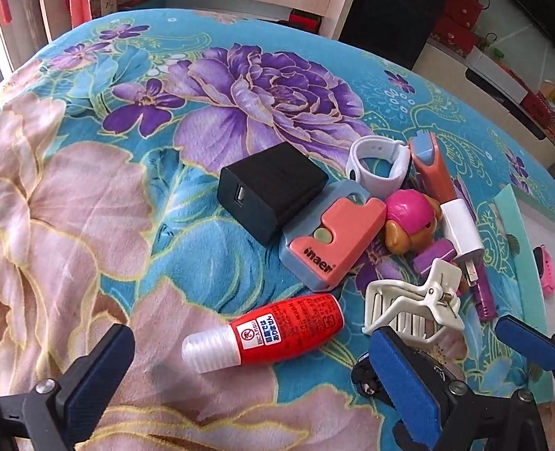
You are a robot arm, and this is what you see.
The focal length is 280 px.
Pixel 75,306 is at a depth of 0.113 metres.
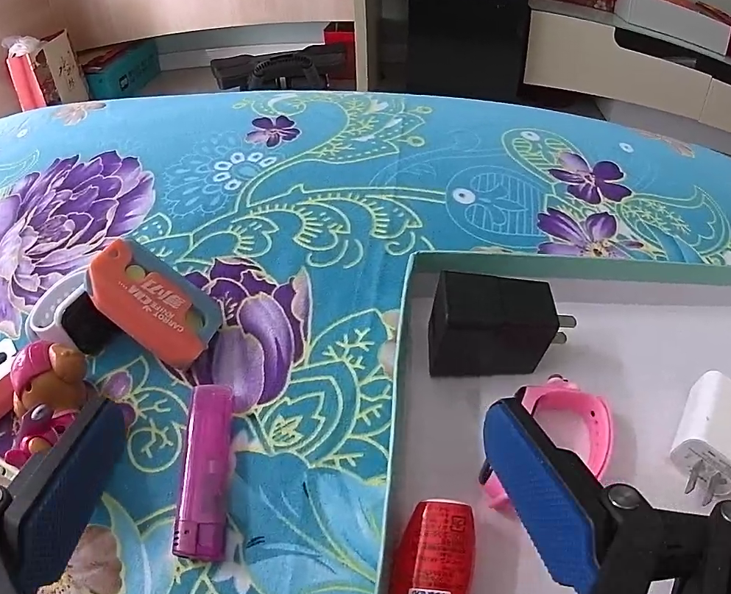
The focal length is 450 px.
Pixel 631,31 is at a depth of 0.965 metres.
